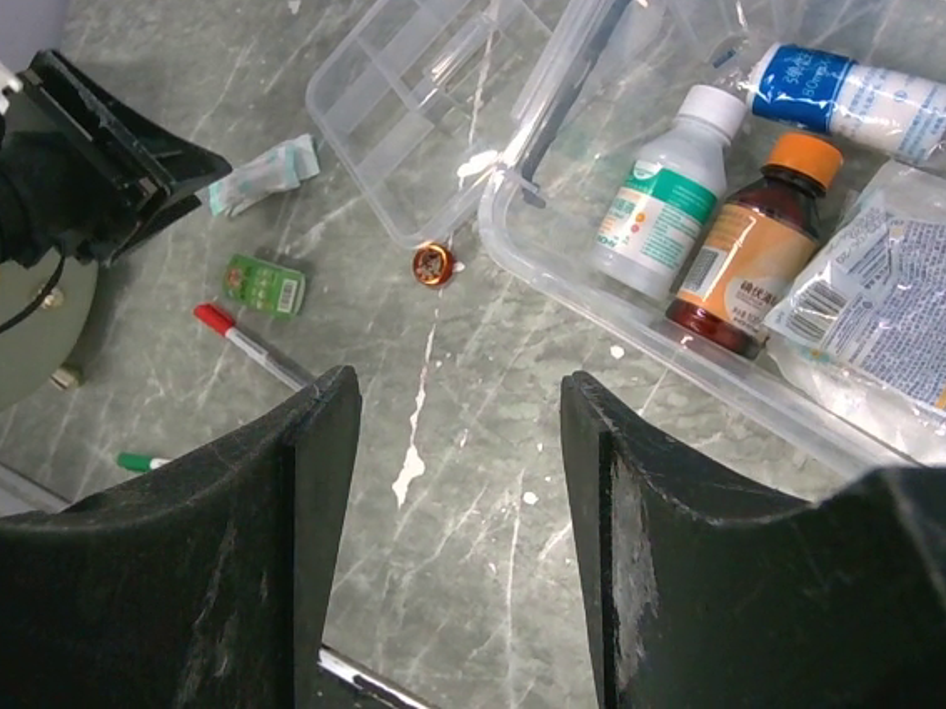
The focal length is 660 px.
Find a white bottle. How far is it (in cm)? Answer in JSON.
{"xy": [669, 192], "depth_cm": 29.9}
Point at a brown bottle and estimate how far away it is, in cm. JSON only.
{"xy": [763, 237], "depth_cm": 27.8}
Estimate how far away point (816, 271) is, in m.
0.266
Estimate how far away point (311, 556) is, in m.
0.104
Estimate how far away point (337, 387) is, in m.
0.130
